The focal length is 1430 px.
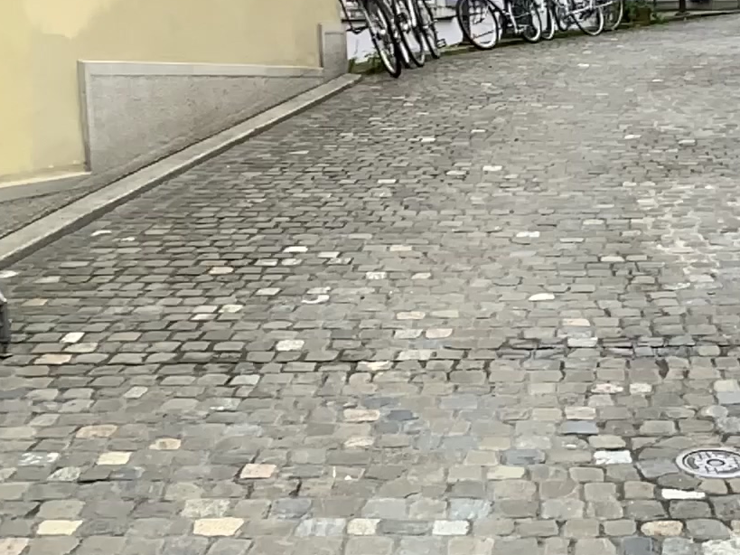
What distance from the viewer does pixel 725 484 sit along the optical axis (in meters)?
3.32

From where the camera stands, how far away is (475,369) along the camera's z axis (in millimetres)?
4202

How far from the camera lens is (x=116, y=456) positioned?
3.69m

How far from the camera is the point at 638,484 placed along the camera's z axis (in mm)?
3351

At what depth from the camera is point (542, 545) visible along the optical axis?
3075 millimetres

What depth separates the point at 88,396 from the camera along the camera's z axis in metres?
4.14

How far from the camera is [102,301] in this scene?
5.06 metres

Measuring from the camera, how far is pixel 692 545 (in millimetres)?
3036

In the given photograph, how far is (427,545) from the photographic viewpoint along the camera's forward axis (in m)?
3.11
